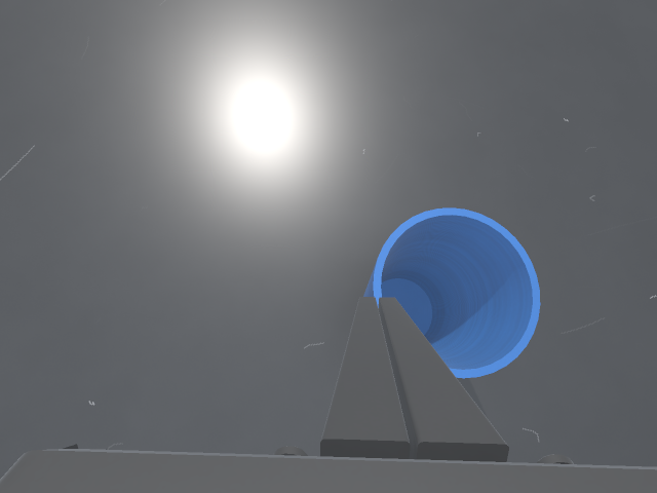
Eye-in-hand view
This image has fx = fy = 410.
How big is the gap between the gripper tips and the cup at (461, 288) (cm)? No need to be exact.
Close to 10 cm.
In the wrist camera image, what side-to-side and up-down translation aligns the tool tip with pixel (233, 359) (cm)? No need to be exact.
7 cm left and 8 cm down, then it's aligned.
Quick one: lateral offset from the jaws to pixel (656, 348) (cm)? No need to be exact.
Estimate: 18 cm right.
to point at pixel (500, 23) how must the gripper move in left right and up down
Use cm. No need to be exact.
Adjust 10 cm right and 11 cm up.
